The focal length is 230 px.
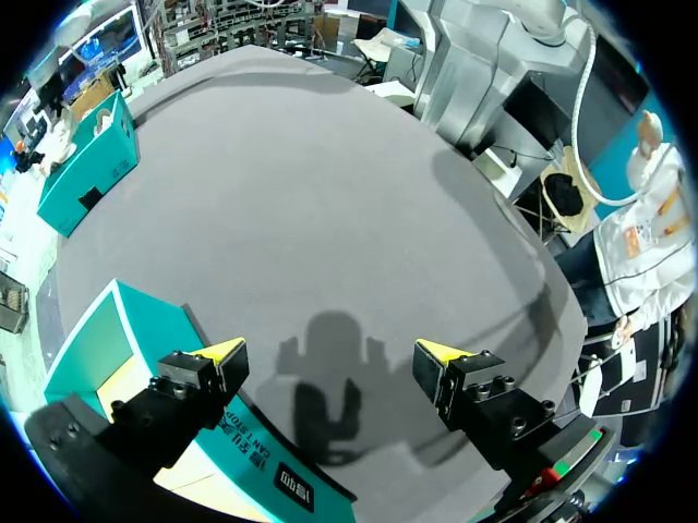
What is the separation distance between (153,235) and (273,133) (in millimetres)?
301

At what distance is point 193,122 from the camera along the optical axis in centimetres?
40.7

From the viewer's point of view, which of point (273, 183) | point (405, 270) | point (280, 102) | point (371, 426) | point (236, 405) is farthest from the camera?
point (280, 102)

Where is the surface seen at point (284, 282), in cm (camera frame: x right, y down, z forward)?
(-7.6, 2.9, 29.8)

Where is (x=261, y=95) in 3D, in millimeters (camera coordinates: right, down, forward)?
(-208, -429, 459)

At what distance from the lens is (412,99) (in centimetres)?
90.4

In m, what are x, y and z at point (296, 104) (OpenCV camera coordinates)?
(-0.107, -0.371, 0.448)

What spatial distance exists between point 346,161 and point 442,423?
0.454m

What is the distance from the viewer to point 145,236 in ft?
0.963

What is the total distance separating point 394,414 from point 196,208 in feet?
1.411

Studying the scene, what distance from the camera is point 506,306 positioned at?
0.320 m

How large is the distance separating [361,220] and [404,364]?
0.216m

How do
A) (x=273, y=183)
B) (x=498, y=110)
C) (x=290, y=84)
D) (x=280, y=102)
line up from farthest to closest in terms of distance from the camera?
(x=498, y=110) → (x=290, y=84) → (x=280, y=102) → (x=273, y=183)

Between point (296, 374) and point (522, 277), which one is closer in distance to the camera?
point (296, 374)

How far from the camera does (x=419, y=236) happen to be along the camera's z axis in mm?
346

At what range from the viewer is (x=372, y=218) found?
1.143ft

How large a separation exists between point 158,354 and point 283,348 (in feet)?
0.508

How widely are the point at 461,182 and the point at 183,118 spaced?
0.696 m

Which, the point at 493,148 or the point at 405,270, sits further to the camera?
the point at 493,148

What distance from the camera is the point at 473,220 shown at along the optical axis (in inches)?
14.72

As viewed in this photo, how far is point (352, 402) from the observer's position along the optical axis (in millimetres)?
251

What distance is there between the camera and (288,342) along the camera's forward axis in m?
0.271

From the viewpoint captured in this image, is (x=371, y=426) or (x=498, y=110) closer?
(x=371, y=426)
